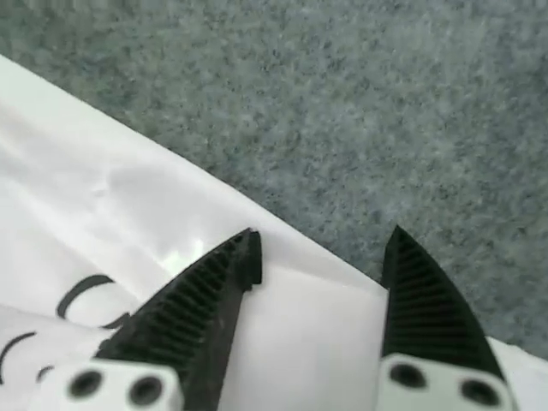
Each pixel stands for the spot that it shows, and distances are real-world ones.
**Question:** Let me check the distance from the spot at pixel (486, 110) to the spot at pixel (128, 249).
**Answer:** ~128 mm.

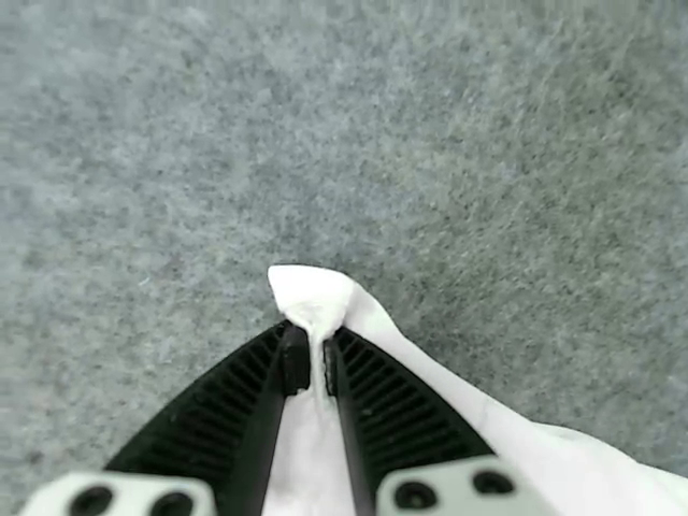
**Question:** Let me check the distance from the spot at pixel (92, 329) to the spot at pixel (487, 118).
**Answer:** ~104 mm.

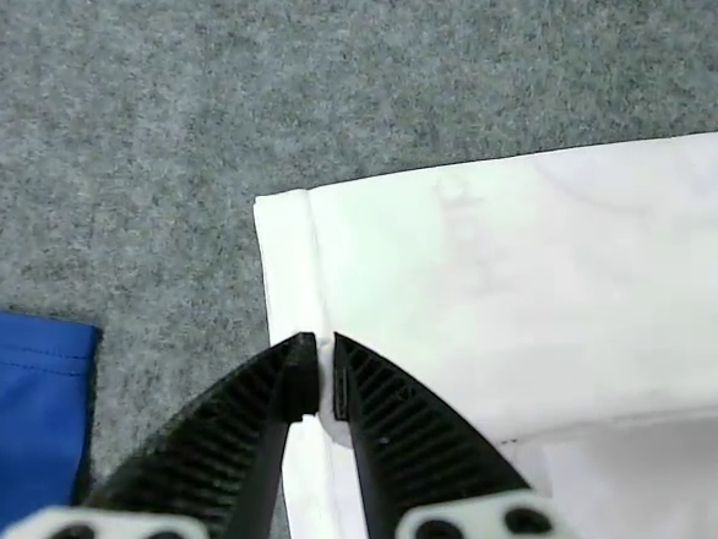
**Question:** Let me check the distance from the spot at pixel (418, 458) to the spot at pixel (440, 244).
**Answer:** ~103 mm.

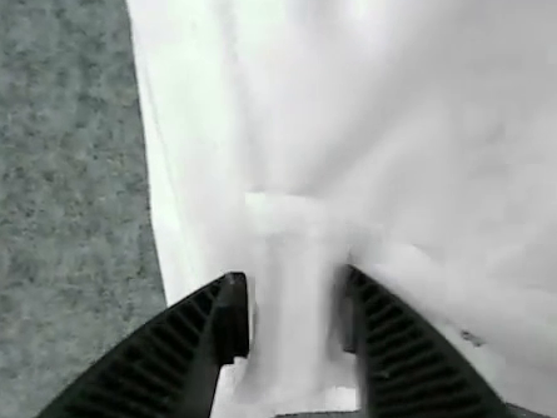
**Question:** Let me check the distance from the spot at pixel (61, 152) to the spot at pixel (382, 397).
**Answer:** ~88 mm.

